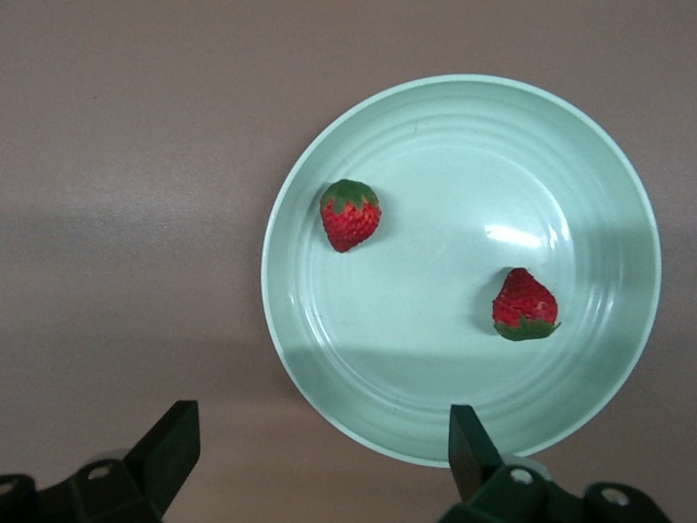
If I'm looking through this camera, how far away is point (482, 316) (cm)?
23.3

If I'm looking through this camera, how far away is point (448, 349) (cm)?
23.5

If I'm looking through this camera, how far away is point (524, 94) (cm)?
20.5

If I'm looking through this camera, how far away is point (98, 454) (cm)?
25.4

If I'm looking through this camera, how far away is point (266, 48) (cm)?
23.3

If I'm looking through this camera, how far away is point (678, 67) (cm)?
22.4

